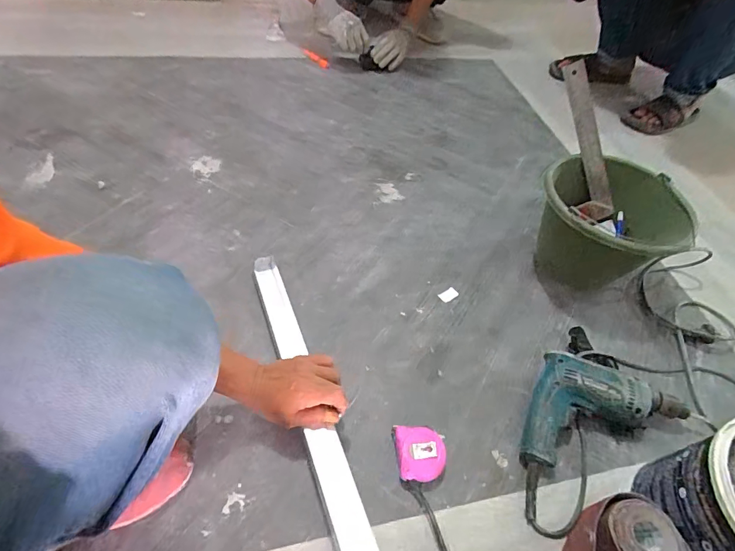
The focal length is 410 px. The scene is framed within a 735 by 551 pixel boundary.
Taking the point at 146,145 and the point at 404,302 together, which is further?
the point at 146,145

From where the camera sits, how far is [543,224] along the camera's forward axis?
0.839 m

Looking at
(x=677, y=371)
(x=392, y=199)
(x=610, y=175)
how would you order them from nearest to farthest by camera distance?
(x=677, y=371), (x=610, y=175), (x=392, y=199)

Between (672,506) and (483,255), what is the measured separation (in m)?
0.466

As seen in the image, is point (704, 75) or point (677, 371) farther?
point (704, 75)

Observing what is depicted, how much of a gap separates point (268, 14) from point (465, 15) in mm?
714

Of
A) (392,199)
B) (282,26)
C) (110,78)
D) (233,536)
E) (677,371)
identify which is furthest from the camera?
(282,26)

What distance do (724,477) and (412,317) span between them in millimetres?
427

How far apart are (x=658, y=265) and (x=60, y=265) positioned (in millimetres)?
929

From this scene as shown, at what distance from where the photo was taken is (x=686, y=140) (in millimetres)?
1087

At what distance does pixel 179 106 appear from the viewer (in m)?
0.992

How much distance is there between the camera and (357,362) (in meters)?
0.639

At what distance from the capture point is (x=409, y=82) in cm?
119.9

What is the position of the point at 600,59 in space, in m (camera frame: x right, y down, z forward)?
(0.743, -0.687, 1.298)

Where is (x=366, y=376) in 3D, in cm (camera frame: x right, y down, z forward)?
(-0.2, 15.7, 62.9)

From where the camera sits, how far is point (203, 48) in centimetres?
127.3

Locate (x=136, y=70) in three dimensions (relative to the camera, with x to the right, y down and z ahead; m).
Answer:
(-0.618, -0.549, 1.090)

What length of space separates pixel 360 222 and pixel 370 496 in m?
0.498

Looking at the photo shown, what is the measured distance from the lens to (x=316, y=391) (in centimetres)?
50.9

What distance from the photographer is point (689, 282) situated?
806 mm

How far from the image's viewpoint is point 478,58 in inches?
51.71

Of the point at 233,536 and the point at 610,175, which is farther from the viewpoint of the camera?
the point at 610,175

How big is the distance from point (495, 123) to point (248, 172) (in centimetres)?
67.3
